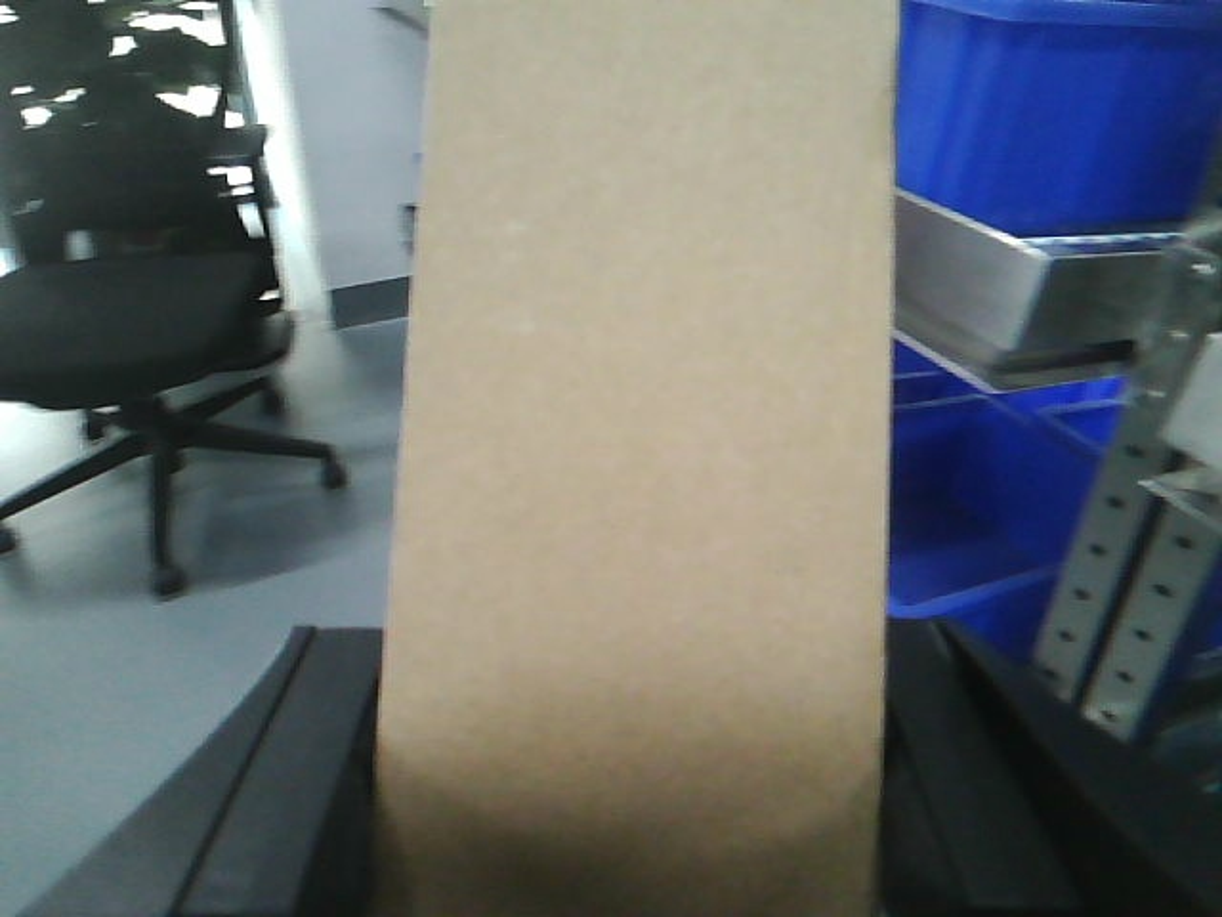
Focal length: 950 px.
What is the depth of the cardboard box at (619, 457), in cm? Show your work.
Real size ~ 4.4 cm
Endpoints: (402, 453), (889, 463)
Size in pixels = sqrt((889 - 402)**2 + (463 - 453)**2) = 487 px
Depth = focal length * real size / size in pixels = 950 * 4.4 / 487 = 8.6 cm
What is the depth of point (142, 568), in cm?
175.6
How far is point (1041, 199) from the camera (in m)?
0.70
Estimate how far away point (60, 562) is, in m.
1.78
